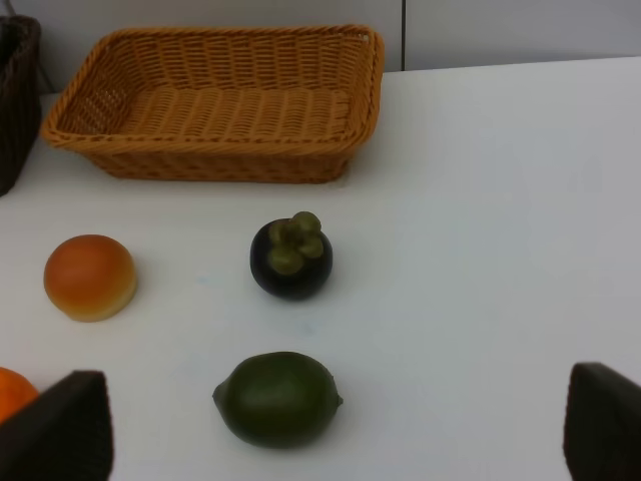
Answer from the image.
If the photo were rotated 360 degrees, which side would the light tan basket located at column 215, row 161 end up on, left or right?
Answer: left
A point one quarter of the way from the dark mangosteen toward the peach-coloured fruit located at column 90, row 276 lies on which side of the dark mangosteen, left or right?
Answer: left
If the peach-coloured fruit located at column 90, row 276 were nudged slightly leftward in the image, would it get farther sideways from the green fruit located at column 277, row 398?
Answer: yes
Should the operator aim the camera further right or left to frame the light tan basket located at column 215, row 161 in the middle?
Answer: left
